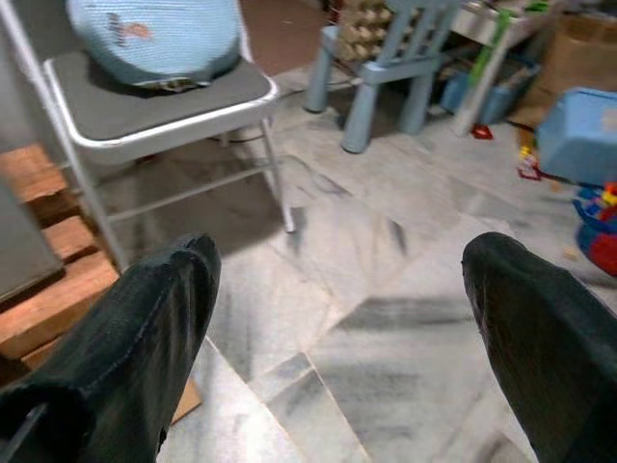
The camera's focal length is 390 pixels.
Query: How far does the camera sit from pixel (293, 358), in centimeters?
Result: roughly 82.6 cm
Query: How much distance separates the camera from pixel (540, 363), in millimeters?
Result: roughly 69 mm
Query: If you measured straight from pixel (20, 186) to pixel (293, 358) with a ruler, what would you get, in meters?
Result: roughly 0.675 m
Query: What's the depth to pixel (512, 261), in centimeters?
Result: roughly 8.1 cm
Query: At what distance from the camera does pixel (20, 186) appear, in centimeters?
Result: roughly 82.2 cm
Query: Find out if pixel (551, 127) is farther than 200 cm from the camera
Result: nope
